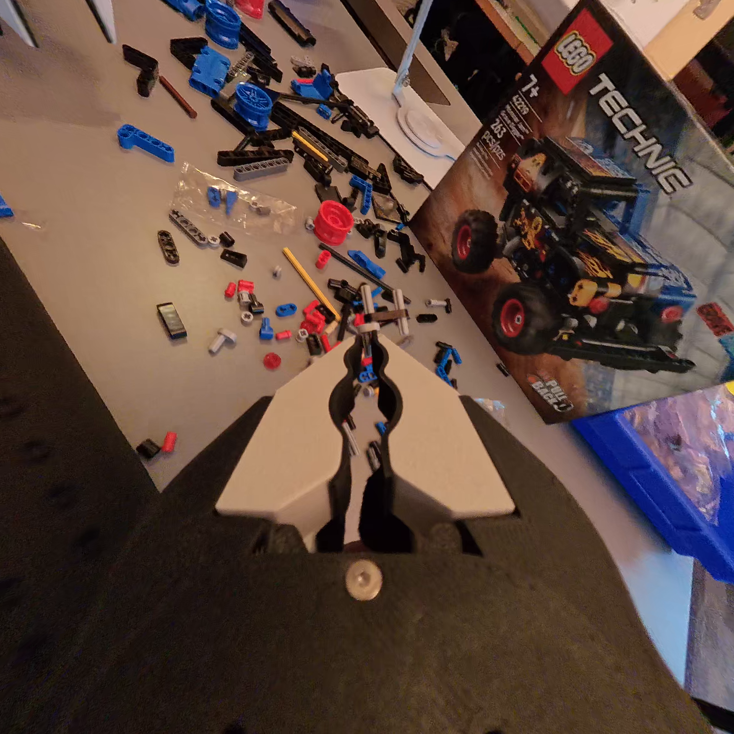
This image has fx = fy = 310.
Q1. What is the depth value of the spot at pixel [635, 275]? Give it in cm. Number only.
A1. 22.1

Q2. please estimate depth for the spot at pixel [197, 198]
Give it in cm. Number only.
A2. 22.4

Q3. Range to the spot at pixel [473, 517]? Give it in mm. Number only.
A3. 63

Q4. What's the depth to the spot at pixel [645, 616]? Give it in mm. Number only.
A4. 279

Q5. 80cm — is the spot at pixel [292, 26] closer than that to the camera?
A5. yep

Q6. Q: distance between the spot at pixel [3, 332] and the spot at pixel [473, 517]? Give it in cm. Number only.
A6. 19.9

